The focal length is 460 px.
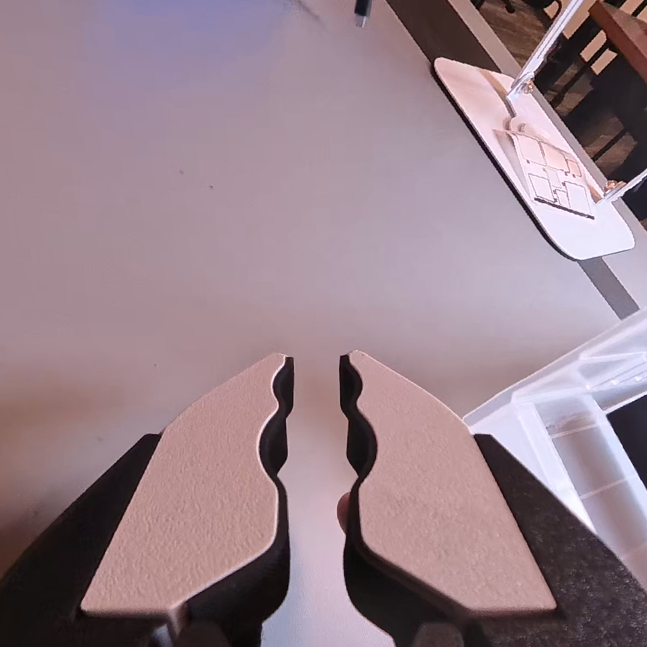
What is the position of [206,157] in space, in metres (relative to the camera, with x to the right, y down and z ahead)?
(-0.058, -0.078, 0.240)

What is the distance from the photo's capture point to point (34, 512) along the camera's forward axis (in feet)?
0.40

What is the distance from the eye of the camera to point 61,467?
133 millimetres

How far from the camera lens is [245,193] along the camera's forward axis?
9.42 inches

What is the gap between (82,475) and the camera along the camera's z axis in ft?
0.44

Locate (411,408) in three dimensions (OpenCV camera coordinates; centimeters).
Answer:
(2.0, 2.0, 10.1)

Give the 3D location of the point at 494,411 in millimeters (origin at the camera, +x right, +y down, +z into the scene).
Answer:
(66, 36, 173)

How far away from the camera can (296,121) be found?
296 mm

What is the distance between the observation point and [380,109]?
0.36 metres

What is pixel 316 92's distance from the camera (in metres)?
0.33

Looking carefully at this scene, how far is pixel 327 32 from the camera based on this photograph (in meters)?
0.38

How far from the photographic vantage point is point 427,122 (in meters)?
0.39
